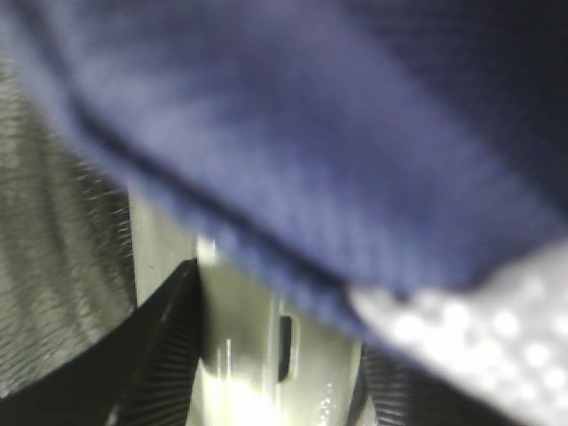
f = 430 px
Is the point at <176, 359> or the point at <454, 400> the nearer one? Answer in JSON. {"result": "point at <454, 400>"}
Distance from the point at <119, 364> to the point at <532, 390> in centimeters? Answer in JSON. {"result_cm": 6.3}
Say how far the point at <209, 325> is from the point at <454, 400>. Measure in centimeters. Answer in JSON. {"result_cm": 6.2}
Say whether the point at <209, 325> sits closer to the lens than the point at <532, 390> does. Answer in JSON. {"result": false}
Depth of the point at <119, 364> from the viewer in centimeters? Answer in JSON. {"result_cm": 7.2}
